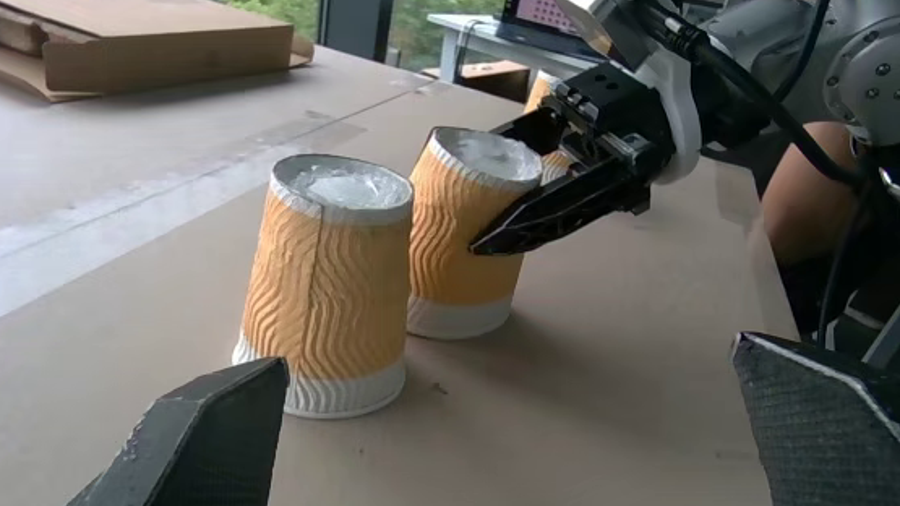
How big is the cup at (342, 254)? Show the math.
Real size ~ 9.6 cm
Opposite edges: (308, 416), (362, 162)
Size in the image = sqrt((362 - 308)**2 + (416 - 162)**2) = 260 px
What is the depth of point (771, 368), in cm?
8.9
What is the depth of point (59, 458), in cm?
19.6
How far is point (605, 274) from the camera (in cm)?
39.4
